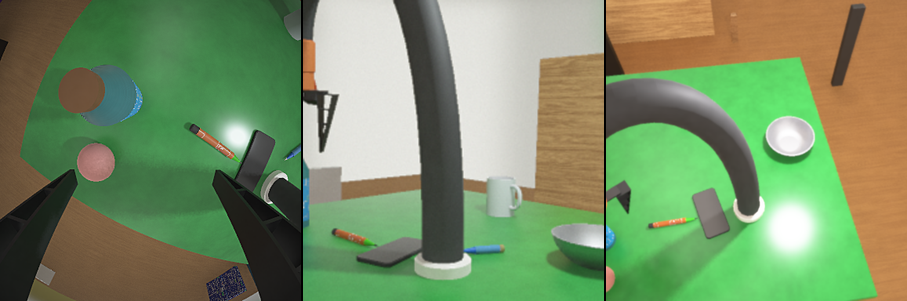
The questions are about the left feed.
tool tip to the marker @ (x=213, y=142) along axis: 150 mm.
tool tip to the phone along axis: 147 mm.
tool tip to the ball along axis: 108 mm.
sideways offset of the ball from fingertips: Left: 75 mm.
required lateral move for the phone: Right.
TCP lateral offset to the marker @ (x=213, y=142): Right: 123 mm.
